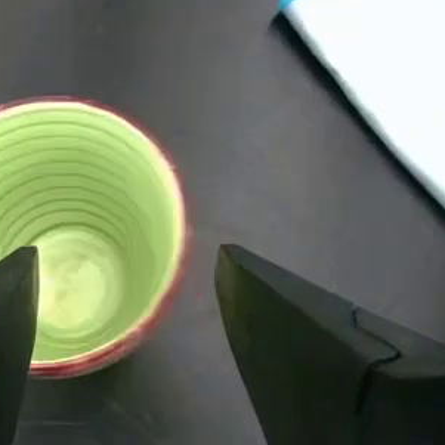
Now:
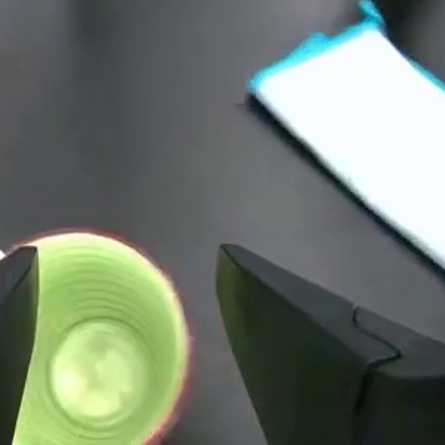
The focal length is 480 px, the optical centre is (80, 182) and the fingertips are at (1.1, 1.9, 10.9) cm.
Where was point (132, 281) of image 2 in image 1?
[123, 178]
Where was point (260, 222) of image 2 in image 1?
[268, 149]
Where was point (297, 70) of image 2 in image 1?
out of view
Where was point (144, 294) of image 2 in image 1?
[136, 195]
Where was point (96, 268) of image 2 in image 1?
[83, 157]
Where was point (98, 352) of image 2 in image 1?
[75, 262]
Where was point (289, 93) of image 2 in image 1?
[324, 15]
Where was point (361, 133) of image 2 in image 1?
[395, 68]
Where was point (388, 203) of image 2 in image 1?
[410, 144]
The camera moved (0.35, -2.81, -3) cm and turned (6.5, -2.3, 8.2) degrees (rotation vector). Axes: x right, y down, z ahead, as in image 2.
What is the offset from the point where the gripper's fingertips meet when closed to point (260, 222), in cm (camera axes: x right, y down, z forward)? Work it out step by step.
Match in image 1: (268, 149)
Lens distortion: small
With the camera's turn undone = (268, 149) rotated by (-6.5, 2.3, -8.2) degrees = (287, 175)
Disparity in y = 175 - 222 = -47 px
Pixels from centre = 175 - 182 = -7 px
Depth = (focal length * move down - pixels from centre * move ahead) / disparity = (480 * (-2.81) - (-7) * (-3)) / (-47) = (-1348.8 - 21) / (-47) = -1369.8 / (-47) = 29.1 cm
Right of the camera = (x - centre x) * depth / focal length = (260 - 80) * 29.1 / 480 = 10.9 cm
Down from the camera = (y - centre y) * depth / focal length = (222 - 182) * 29.1 / 480 = 2.4 cm
From the fingertips = (right, down, depth) - fingertips = (10.9, 2.4, 29.1) - (1.1, 1.9, 10.9) = (9.8, 0.5, 18.2) cm
Between the fingers? no
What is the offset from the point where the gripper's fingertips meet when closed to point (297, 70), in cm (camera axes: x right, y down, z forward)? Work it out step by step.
Match in image 1: out of view, so can't triangulate
Estimated depth ~ 31.6 cm
Right of the camera = (x - centre x) * depth / focal length = (297 - 80) * 31.6 / 480 = 14.3 cm
Down from the camera = (y - centre y) * depth / focal length = (70 - 182) * 31.6 / 480 = -7.4 cm
From the fingertips = (right, down, depth) - fingertips = (14.3, -7.4, 31.6) - (1.1, 1.9, 10.9) = (13.2, -9.3, 20.7) cm
Between the fingers? no
